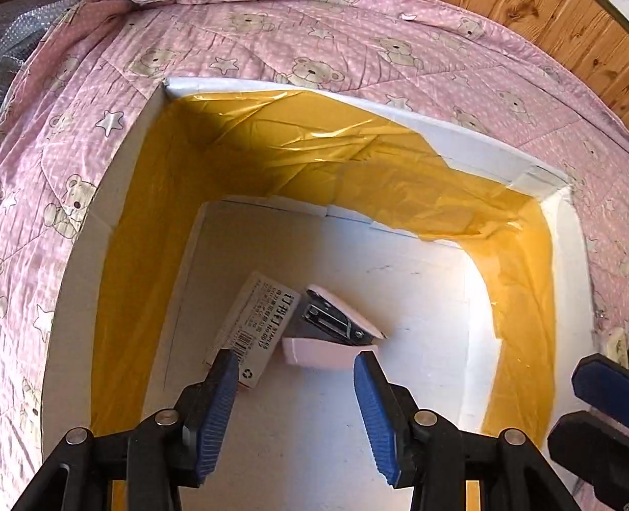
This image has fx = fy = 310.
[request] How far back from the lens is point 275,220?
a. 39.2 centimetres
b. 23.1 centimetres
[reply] b. 23.1 centimetres
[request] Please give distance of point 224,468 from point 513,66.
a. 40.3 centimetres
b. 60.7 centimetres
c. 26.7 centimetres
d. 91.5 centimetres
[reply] b. 60.7 centimetres
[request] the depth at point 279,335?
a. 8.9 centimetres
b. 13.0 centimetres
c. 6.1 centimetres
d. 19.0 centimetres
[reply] d. 19.0 centimetres
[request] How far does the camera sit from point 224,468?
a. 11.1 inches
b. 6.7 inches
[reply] b. 6.7 inches
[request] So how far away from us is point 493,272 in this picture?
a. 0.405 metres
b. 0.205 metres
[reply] b. 0.205 metres
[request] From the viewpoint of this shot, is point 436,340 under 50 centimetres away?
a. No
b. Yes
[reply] b. Yes
